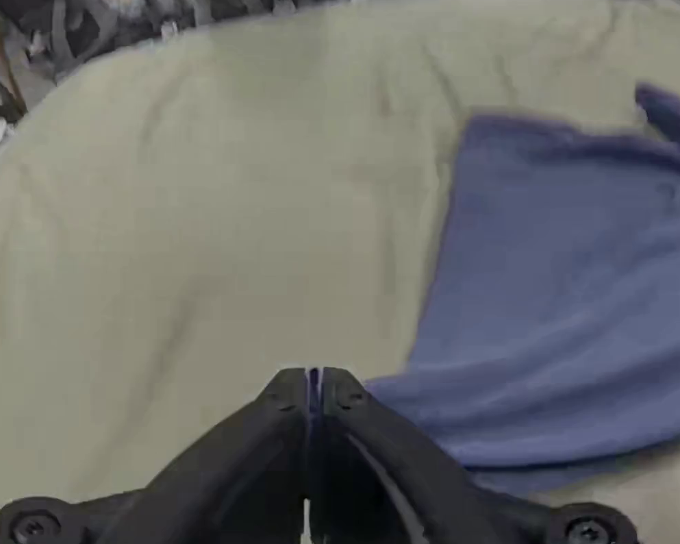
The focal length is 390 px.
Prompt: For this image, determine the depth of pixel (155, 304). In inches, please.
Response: 11 in

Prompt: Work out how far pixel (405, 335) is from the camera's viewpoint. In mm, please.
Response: 239 mm

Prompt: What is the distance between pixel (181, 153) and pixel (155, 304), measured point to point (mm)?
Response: 215 mm

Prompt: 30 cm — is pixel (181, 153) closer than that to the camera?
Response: No

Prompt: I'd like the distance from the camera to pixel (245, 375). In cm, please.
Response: 23 cm

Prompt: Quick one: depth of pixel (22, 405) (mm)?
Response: 223 mm

